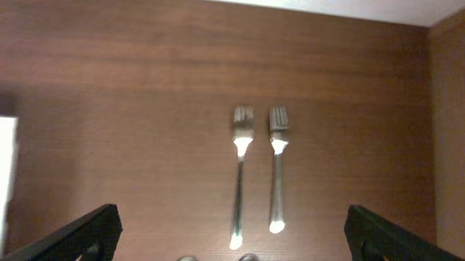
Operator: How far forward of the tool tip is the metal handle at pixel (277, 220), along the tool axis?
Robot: 19.1 centimeters
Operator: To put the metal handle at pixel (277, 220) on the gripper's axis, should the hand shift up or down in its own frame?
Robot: Down
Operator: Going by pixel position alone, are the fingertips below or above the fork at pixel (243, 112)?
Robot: Below
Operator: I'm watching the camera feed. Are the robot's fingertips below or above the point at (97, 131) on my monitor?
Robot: Below
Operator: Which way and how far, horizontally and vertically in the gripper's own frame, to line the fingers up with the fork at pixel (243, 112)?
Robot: Right 1.7 centimeters, down 5.2 centimeters
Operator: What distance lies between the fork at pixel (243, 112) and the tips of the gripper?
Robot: 26.9 centimeters
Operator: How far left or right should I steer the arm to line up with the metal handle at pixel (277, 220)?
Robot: Right 6.8 centimeters
